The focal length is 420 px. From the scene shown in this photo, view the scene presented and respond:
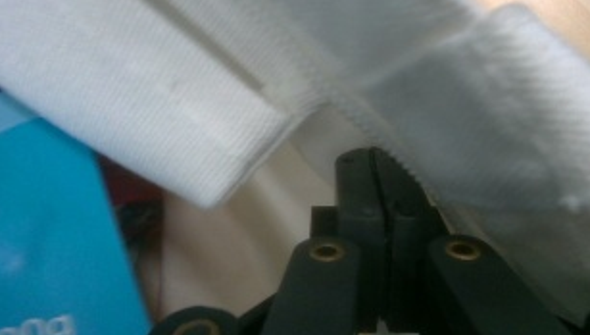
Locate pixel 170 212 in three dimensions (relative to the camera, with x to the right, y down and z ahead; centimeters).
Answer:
(-5.5, 2.0, 19.1)

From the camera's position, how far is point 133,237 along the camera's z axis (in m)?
0.188

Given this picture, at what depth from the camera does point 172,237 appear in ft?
0.621

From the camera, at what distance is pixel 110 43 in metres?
0.085

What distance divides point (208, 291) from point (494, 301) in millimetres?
150

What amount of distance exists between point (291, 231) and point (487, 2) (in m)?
0.174

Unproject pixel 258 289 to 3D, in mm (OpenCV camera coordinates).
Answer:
(-16, 53, 187)

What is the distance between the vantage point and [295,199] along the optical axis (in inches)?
7.68

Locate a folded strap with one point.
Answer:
(517, 116)

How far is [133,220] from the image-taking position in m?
0.189

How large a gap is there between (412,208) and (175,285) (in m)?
0.138

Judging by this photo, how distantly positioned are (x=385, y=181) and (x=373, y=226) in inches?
0.62

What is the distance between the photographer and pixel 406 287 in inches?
2.92

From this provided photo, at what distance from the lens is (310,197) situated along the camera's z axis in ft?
0.642

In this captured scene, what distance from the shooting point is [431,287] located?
0.210 ft
